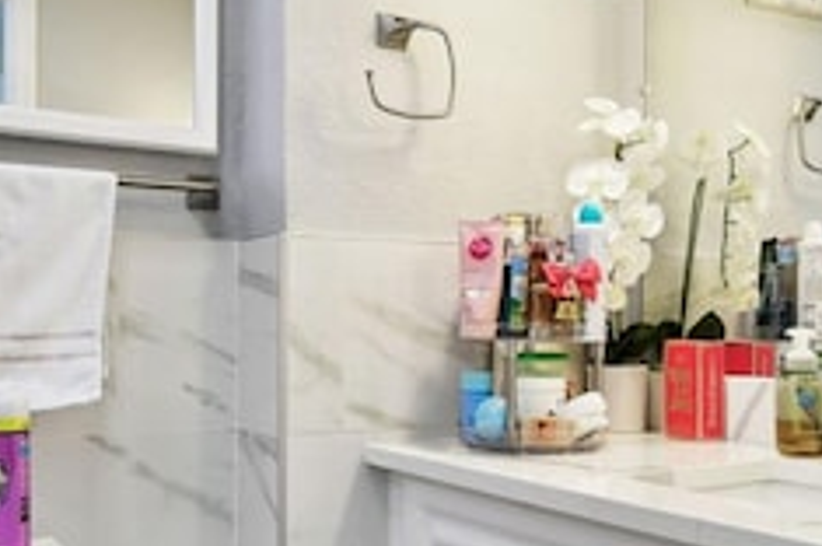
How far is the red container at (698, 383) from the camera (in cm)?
167.6
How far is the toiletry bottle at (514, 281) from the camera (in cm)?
158.8
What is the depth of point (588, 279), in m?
1.63
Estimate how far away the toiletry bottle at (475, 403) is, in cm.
153.4
